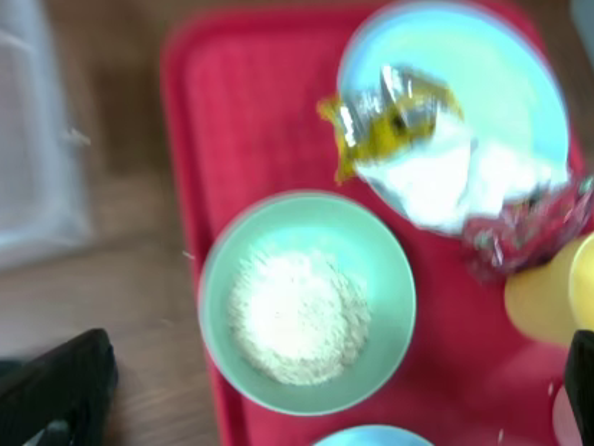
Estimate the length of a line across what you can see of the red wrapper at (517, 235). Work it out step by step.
Physical span ≈ 8.3 cm
Edges: (471, 255), (592, 205)
Span in the image = √((592 − 471)² + (255 − 205)²) = 131 px
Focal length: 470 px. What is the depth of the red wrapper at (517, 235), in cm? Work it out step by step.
Depth = focal length × physical span ÷ span in the image = 470 × 8.3 ÷ 131 = 29.8 cm
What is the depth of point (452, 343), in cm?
31.9
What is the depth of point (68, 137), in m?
0.297
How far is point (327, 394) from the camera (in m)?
0.256
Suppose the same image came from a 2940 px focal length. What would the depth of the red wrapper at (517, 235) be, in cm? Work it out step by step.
Depth = focal length × physical span ÷ span in the image = 2940 × 8.3 ÷ 131 = 186.3 cm
